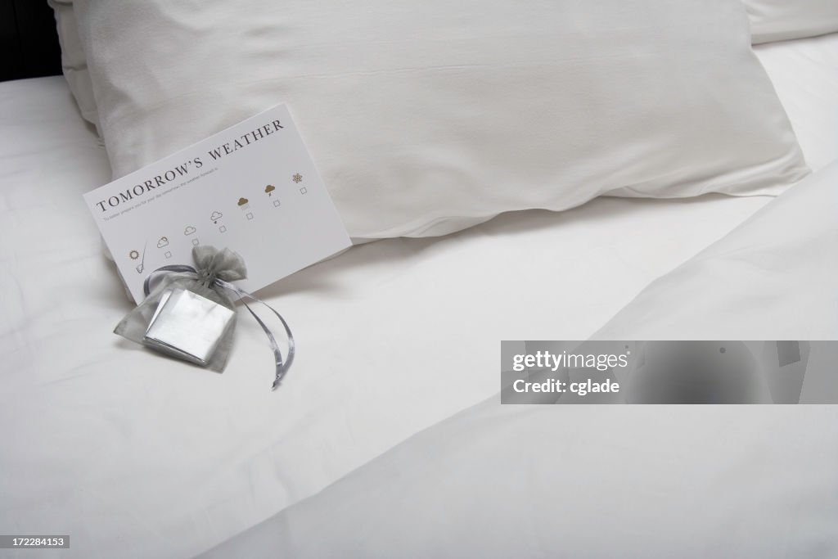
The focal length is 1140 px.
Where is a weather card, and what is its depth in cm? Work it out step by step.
Pixel: (222, 205)
Edge pixels: (96, 223), (327, 193)
Span in the image = √((327 − 96)² + (223 − 193)²) = 233 px
True span ≈ 15.1 cm
Depth = focal length × true span / span in the image = 1140 × 15.1 / 233 = 73.9 cm
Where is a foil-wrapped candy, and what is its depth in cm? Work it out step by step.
Pixel: (187, 326)
Edge pixels: (146, 328), (230, 325)
Span in the image = √((230 − 146)² + (328 − 325)²) = 84 px
True span ≈ 5.3 cm
Depth = focal length × true span / span in the image = 1140 × 5.3 / 84 = 71.9 cm
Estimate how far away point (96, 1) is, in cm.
75.6
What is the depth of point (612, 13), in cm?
79.1
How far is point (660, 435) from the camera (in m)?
0.572
